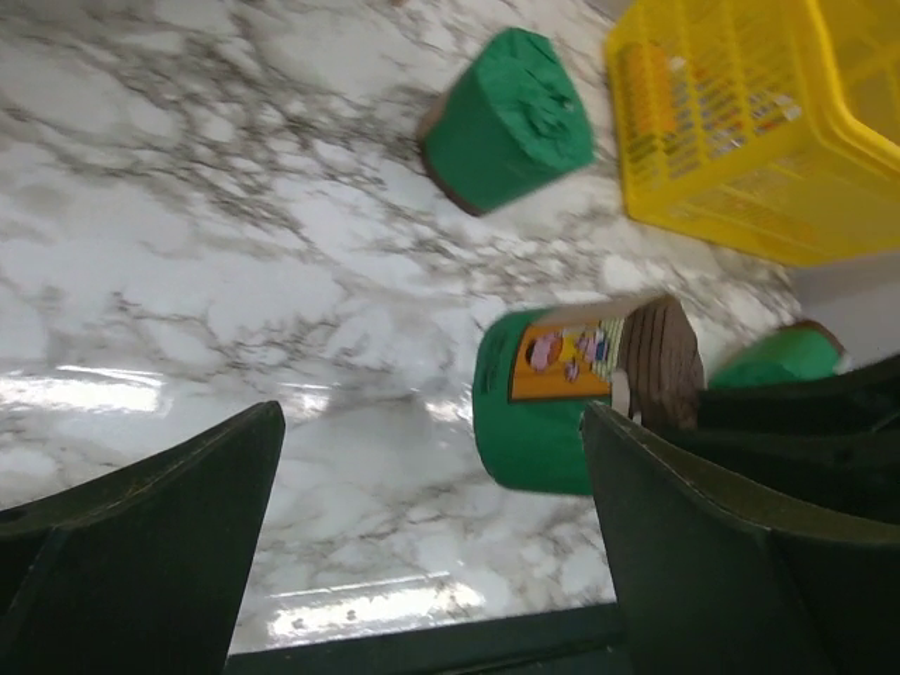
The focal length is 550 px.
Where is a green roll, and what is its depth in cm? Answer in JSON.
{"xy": [511, 130], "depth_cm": 41.0}
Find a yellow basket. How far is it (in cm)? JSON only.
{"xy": [757, 106], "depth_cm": 48.7}
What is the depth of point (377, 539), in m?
0.404
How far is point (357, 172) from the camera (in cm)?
46.1
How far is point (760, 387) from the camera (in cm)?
26.8
